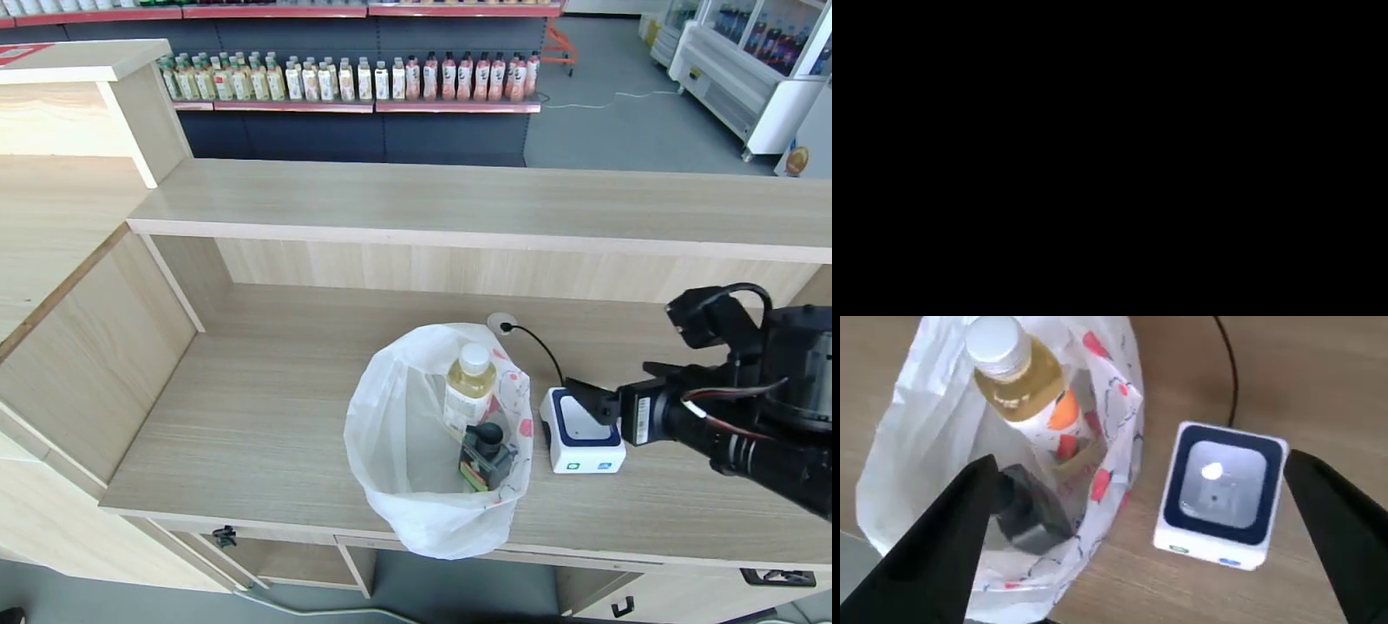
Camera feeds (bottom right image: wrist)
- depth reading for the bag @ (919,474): 0.406m
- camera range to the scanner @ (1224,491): 0.318m
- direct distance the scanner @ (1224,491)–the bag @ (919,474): 0.327m
